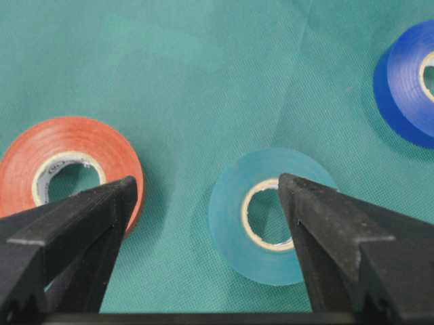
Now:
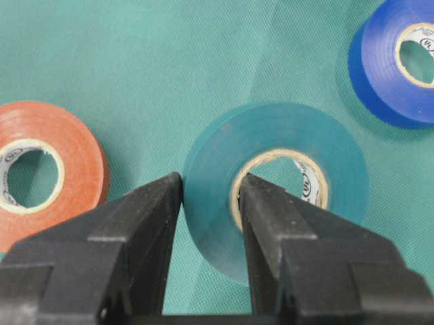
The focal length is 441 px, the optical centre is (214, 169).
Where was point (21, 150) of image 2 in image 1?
[63, 163]
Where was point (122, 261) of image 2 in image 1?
on the gripper
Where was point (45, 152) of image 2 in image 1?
[85, 165]
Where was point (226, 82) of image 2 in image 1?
[258, 103]
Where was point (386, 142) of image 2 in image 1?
[412, 161]
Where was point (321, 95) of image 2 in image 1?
[348, 115]
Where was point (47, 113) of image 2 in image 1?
[90, 127]
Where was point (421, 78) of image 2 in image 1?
out of view
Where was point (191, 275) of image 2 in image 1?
[223, 288]
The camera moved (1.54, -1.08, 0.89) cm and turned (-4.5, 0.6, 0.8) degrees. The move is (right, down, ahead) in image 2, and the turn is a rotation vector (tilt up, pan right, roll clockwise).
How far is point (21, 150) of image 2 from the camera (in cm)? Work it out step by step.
Match in image 1: (63, 163)
Lens distortion: small
Corrected for the turn = (63, 163) rotated by (4.5, -0.6, -0.8) degrees = (57, 130)
Shift in x = 57 - 21 = 36 px
Pixels from centre = 57 - 214 = -157 px
Depth = (focal length * move right - pixels from centre * move ahead) / shift = (441 * 1.54 - (-157) * 0.89) / 36 = (679.14 - (-139.73)) / 36 = 818.87 / 36 = 22.7 cm
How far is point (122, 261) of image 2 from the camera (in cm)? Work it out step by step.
Match in image 1: it moves with the camera, so can't triangulate
Depth ≈ 8.2 cm
